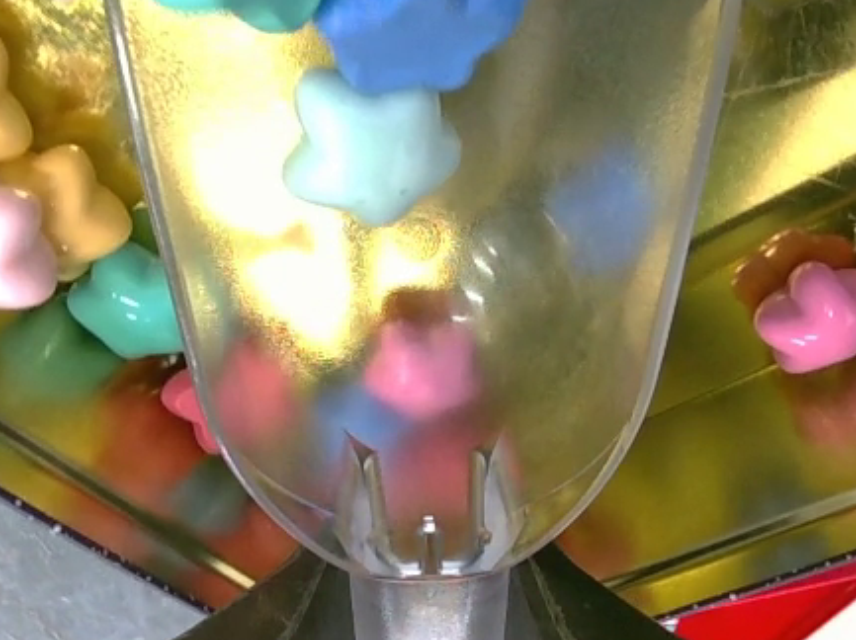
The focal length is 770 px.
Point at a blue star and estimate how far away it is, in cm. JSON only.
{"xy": [412, 12], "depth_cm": 7.2}
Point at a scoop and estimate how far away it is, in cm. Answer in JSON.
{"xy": [465, 348], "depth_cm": 9.0}
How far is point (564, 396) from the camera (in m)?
0.094
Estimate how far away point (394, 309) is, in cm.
8.8
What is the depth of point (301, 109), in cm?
7.7
